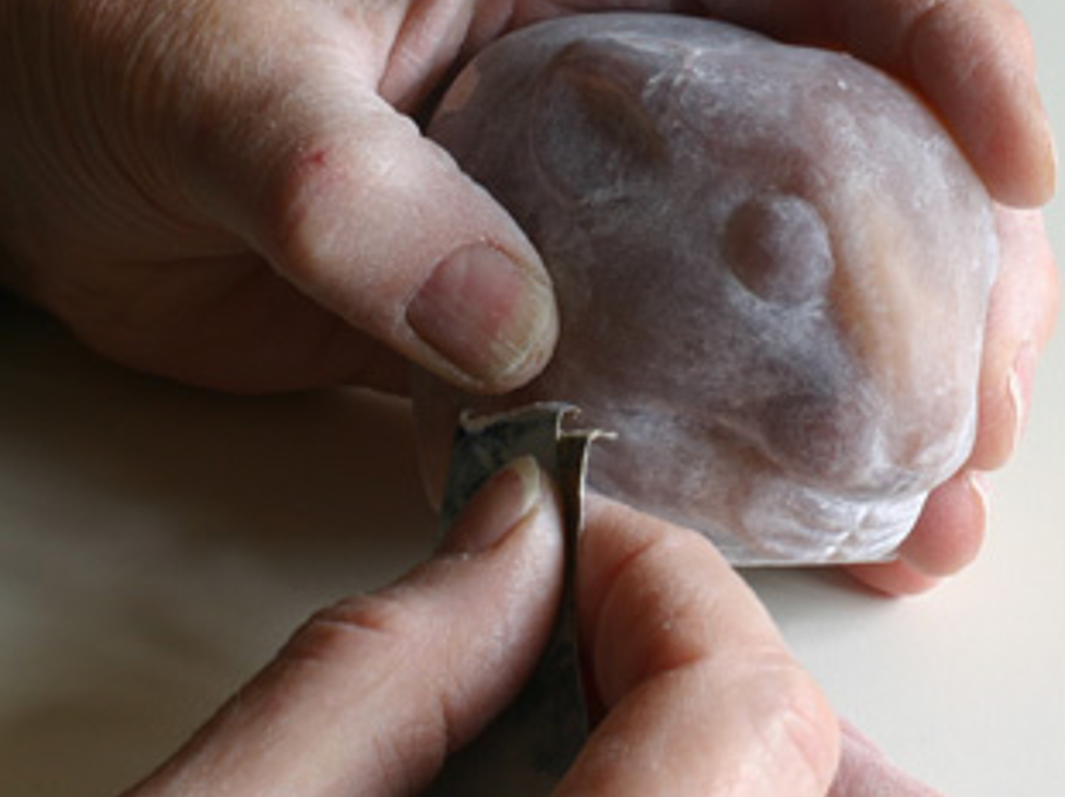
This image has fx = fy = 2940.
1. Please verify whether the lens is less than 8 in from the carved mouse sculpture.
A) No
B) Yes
A
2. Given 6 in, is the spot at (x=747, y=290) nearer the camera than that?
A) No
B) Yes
A
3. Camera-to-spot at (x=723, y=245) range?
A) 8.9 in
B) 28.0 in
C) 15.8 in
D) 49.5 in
C
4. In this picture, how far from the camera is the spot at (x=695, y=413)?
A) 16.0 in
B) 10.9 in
A
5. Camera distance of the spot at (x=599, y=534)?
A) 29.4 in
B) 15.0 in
B
